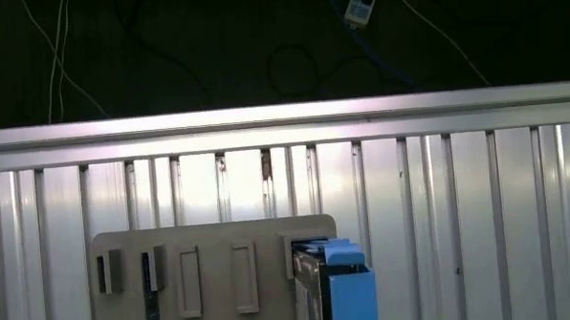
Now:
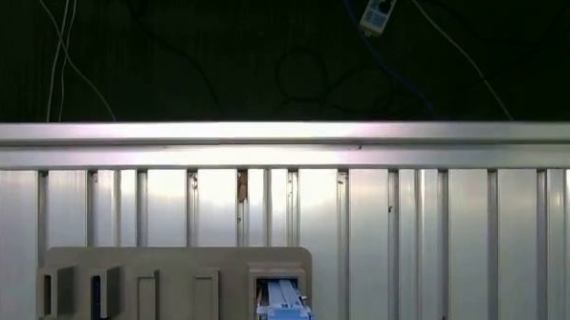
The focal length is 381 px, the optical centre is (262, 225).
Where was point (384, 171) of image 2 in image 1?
[393, 140]
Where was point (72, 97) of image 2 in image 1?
[71, 110]
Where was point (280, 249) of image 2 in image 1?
[307, 217]
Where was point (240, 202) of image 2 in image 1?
[265, 179]
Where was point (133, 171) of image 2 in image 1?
[166, 159]
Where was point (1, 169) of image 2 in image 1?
[45, 167]
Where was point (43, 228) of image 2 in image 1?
[87, 218]
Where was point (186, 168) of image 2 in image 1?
[213, 152]
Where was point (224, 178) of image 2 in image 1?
[249, 158]
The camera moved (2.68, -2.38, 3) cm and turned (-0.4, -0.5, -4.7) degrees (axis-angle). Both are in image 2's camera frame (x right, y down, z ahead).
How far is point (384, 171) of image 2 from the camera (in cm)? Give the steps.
Match in image 1: (393, 140)
Lens distortion: small
Corrected for the turn = (393, 140) rotated by (0.4, 0.5, 4.7) degrees = (404, 148)
Shift in y = 148 - 171 = -23 px
Pixels from centre = 148 - 225 = -77 px
Depth = (focal length * move down - pixels from centre * move ahead) / shift = (381 * (-2.38) - (-77) * 3) / (-23) = (-906.78 - (-231)) / (-23) = -675.78 / (-23) = 29.4 cm
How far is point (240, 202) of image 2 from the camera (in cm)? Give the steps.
Match in image 1: (265, 179)
Lens distortion: small
Corrected for the turn = (265, 179) rotated by (0.4, 0.5, 4.7) degrees = (272, 177)
Shift in x = 272 - 240 = 32 px
Pixels from centre = 272 - 262 = 10 px
Depth = (focal length * move right - pixels from centre * move ahead) / shift = (381 * 2.68 - 10 * 3) / 32 = (1021.08 - 30) / 32 = 991.08 / 32 = 31.0 cm
